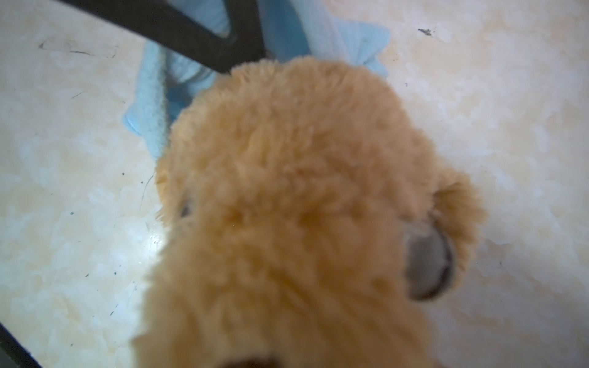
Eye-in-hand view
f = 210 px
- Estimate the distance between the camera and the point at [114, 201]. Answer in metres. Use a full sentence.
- The distance from the camera to the point at [114, 201] is 0.171 metres.
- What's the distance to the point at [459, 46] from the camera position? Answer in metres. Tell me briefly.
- The depth of the point at [459, 46] is 0.204 metres.
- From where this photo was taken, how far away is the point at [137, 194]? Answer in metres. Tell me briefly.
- The scene depth at the point at [137, 194] is 0.172 metres.
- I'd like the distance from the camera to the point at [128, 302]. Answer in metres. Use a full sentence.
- Seen from the camera, the point at [128, 302] lies at a depth of 0.160 metres.
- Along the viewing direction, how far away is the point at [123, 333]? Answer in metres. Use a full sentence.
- The picture puts the point at [123, 333] at a depth of 0.157 metres.
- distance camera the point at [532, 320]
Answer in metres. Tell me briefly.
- The scene depth at the point at [532, 320] is 0.167 metres.
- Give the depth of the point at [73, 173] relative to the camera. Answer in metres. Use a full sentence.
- The distance from the camera to the point at [73, 173] is 0.173 metres.
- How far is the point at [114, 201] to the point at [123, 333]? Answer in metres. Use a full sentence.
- The distance separating the point at [114, 201] and the point at [123, 333] is roughly 0.095 metres.
